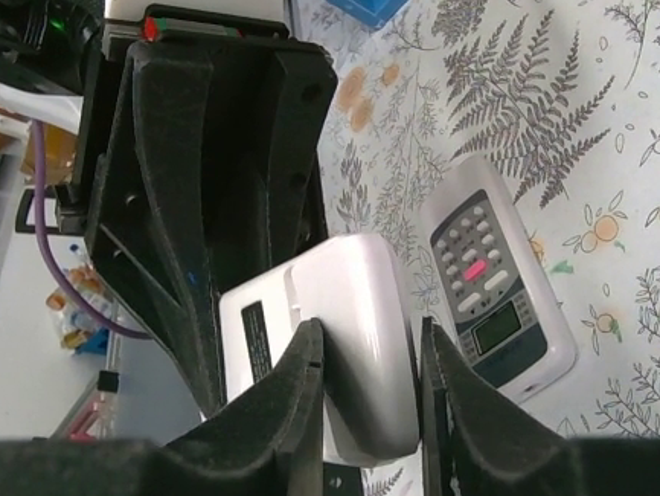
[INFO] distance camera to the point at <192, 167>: 19.3 cm
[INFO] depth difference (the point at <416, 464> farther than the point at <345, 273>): 17.7 cm
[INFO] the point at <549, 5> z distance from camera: 32.9 cm
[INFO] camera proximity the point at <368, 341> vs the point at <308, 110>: the point at <368, 341>
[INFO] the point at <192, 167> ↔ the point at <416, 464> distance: 20.7 cm
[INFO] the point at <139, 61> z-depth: 17.1 cm
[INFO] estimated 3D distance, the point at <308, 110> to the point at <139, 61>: 5.9 cm
